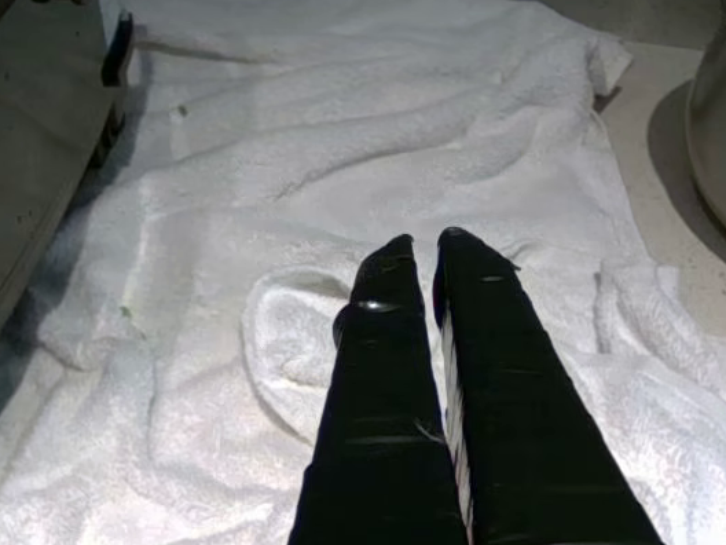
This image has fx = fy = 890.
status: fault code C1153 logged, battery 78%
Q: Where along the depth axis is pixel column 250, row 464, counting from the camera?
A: 33 cm.
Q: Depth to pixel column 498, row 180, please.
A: 46 cm.
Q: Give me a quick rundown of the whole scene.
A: A rumpled white towel is spread over a light-colored surface, with two black-wrapped gripper fingers reaching in from the bottom. Part of a grey, flat-sided object shows at the left edge, and part of a rounded object shows at the right edge. There are a few small greenish specks on the towel.
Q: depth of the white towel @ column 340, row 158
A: 46 cm.
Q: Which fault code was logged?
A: C1153
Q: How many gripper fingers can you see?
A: Two fingers
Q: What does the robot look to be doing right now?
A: It seems to be handling or about to grab the cloth on the counter.
